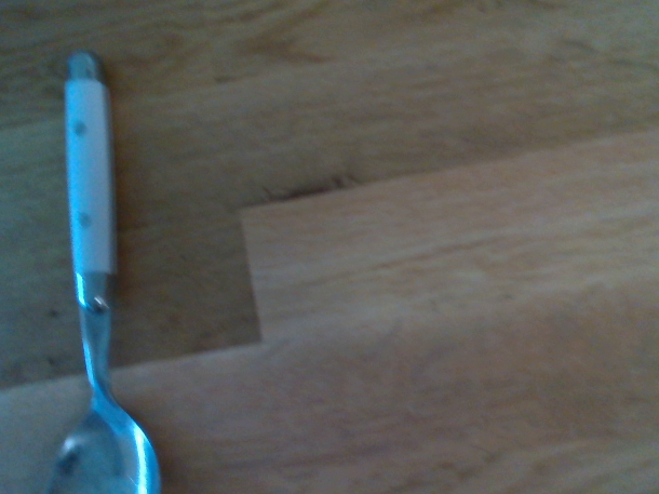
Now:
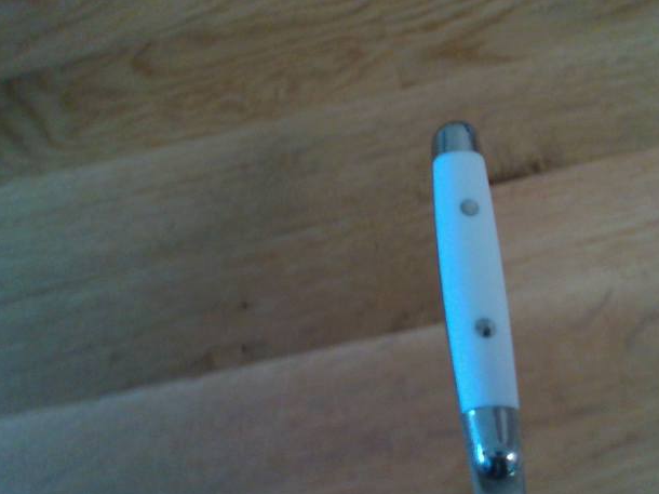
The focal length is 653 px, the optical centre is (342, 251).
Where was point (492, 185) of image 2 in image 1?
[300, 201]
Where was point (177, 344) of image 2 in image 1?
out of view
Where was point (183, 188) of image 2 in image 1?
[0, 185]
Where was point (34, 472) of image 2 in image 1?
out of view
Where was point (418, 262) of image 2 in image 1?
[221, 273]
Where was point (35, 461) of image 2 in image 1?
out of view
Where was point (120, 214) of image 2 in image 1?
out of view
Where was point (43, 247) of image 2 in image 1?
out of view
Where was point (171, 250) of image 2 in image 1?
out of view
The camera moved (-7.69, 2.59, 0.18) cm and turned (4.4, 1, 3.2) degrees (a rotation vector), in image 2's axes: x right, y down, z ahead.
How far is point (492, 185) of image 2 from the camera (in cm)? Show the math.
Match in image 1: (300, 201)
Lens distortion: small
With the camera's turn undone = (300, 201) rotated by (-4.4, -1, -3.2) degrees = (287, 254)
Shift in x = 287 - 492 = -205 px
Pixels from centre = 287 - 342 = -55 px
Depth = (focal length * move right - pixels from centre * move ahead) / shift = (653 * (-7.69) - (-55) * 0.18) / (-205) = (-5021.57 - (-9.9)) / (-205) = -5011.67 / (-205) = 24.4 cm
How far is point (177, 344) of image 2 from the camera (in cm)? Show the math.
Match in image 1: out of view, so can't triangulate
Depth by eye ≈ 24.5 cm
